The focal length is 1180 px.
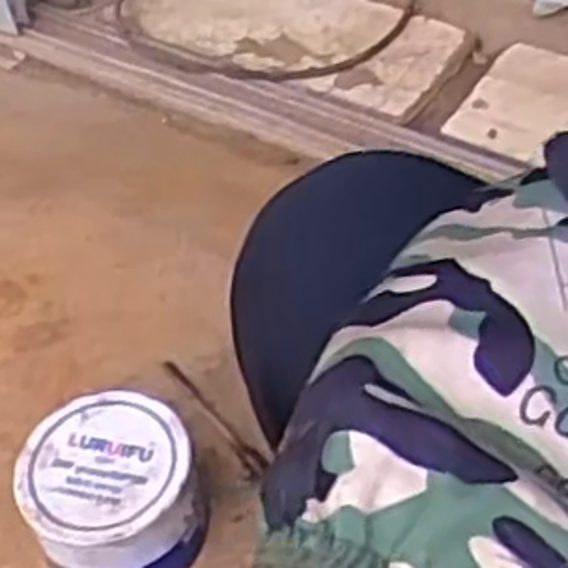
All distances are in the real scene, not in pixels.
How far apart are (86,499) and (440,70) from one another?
715 mm

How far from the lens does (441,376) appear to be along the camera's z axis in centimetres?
34.4

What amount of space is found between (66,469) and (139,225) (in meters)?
0.344

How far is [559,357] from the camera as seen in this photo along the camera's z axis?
34.5 cm

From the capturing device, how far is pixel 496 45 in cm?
137.9

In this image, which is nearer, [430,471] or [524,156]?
[430,471]

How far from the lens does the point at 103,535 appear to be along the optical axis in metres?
0.828

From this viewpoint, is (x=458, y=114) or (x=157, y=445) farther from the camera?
(x=458, y=114)

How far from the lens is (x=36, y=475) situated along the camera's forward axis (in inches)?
33.96

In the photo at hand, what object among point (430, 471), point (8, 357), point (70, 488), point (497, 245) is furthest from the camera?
point (8, 357)

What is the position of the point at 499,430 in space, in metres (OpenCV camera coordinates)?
(0.062, 0.042, 0.339)

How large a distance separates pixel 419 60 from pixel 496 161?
0.610 ft

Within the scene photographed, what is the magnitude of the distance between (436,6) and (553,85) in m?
0.197

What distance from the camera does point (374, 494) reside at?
12.54 inches

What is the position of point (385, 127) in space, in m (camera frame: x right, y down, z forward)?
(0.113, -0.173, 1.298)

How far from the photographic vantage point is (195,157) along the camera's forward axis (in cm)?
128.7

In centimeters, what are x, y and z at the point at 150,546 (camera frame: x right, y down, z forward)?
(-9.4, 18.5, 85.2)

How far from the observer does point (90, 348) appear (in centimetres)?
104.9

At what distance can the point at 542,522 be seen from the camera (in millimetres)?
309

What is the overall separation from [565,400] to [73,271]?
81.0 centimetres

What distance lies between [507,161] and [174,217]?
0.366 meters

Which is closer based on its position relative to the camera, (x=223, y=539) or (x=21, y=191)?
(x=223, y=539)

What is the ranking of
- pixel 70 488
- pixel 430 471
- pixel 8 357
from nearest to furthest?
1. pixel 430 471
2. pixel 70 488
3. pixel 8 357
